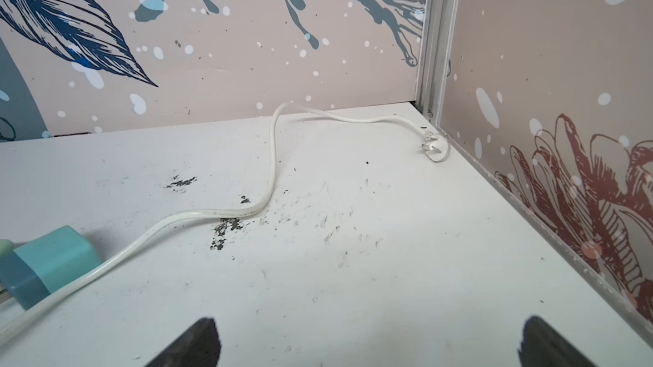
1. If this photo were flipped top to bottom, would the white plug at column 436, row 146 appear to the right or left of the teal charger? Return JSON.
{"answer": "right"}
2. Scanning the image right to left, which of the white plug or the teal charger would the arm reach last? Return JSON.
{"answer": "the teal charger"}
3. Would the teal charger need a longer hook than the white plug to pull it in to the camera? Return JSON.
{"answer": "no"}
